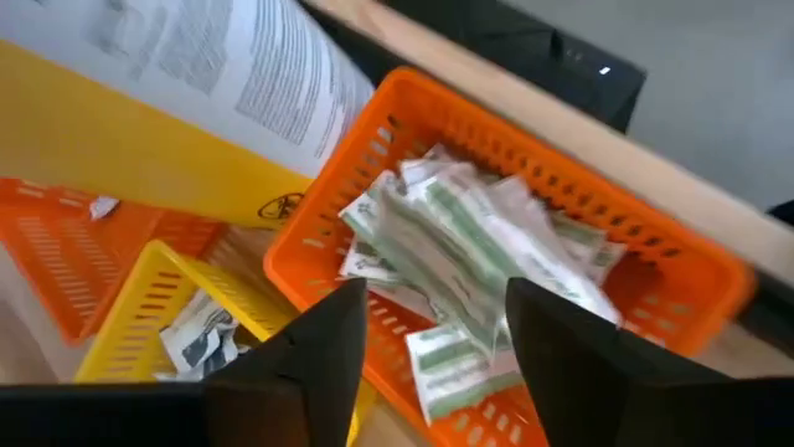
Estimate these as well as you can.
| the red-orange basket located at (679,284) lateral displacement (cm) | right 8.9 |
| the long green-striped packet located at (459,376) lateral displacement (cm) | right 1.1 |
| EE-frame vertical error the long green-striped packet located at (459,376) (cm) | down 5.5 |
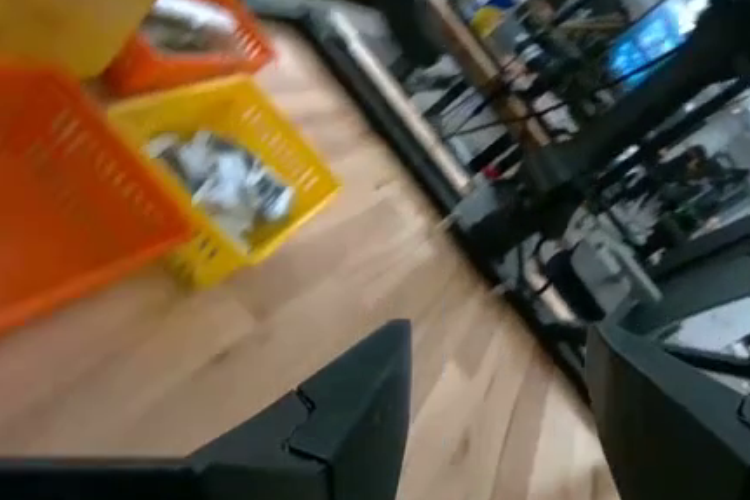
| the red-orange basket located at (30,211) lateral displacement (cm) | left 22.4 |
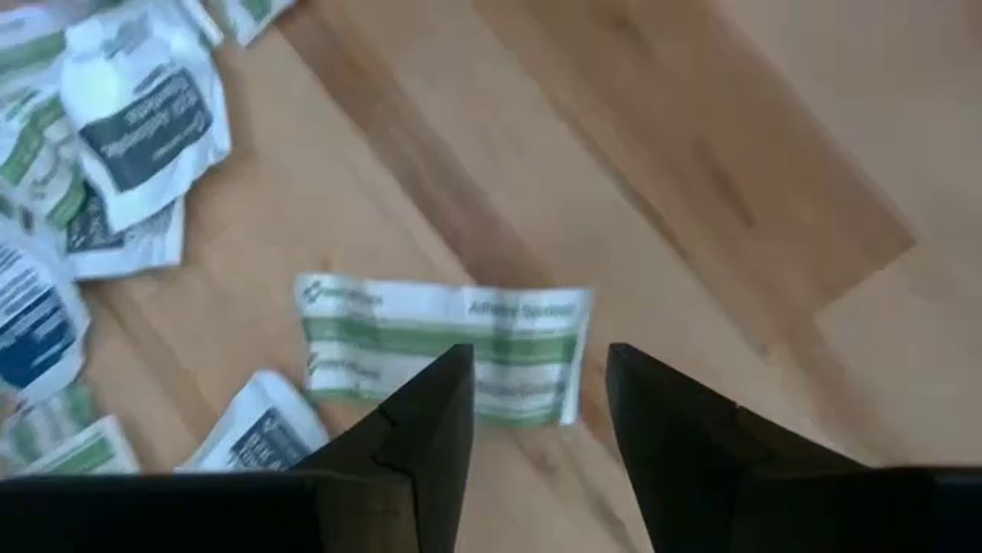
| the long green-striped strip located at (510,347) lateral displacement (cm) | left 0.8 |
